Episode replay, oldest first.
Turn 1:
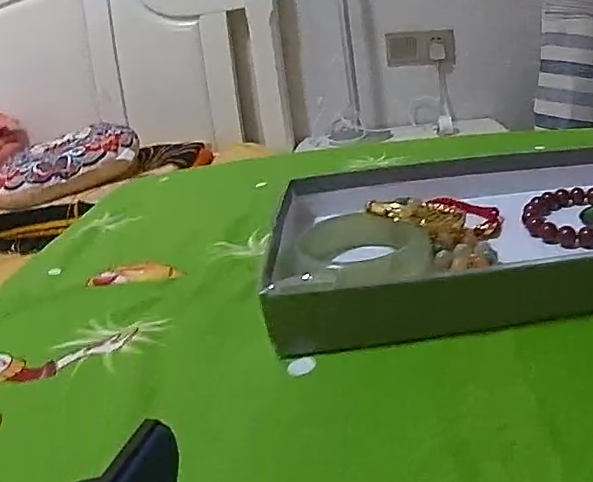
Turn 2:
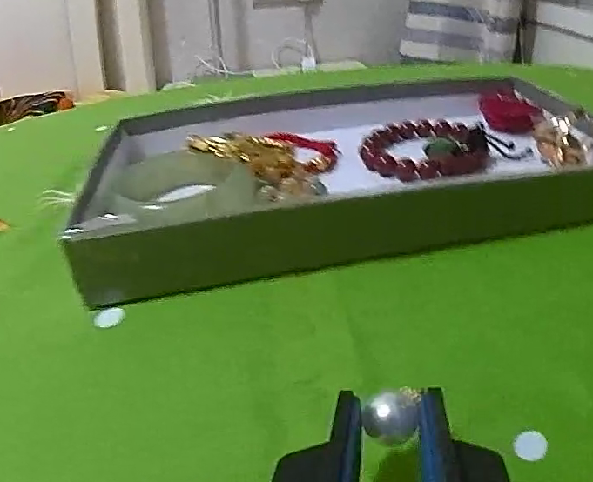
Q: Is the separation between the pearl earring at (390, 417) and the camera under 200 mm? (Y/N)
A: Y
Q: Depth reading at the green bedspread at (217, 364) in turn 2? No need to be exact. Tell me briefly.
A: Its depth is about 175 mm.
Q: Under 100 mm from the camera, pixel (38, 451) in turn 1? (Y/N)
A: N
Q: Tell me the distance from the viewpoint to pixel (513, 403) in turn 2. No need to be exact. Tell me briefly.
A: It's 145 mm away.
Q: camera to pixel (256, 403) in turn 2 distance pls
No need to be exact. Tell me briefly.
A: About 158 mm from the camera.
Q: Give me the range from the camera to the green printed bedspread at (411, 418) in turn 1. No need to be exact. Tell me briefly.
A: I'd estimate 184 mm.
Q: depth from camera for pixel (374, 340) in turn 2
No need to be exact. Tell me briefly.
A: Estimated at 177 mm.
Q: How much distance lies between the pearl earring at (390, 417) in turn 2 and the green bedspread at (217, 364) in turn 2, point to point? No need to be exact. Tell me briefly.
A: About 73 mm, straight-line.
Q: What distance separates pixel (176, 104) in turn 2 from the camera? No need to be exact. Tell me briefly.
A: It's about 481 mm away.
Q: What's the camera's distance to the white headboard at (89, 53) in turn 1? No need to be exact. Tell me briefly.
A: About 1326 mm.
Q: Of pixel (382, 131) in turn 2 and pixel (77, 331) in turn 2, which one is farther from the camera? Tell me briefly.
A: Pixel (382, 131) in turn 2 sits farther back.
